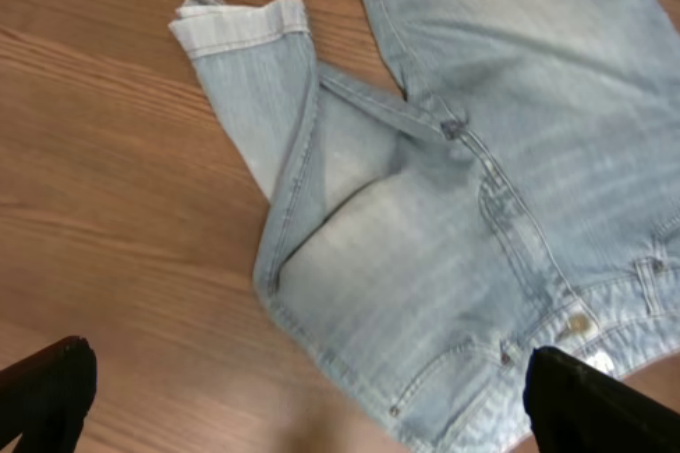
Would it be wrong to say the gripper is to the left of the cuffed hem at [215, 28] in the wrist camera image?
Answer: yes
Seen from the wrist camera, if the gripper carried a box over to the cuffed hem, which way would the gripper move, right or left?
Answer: left
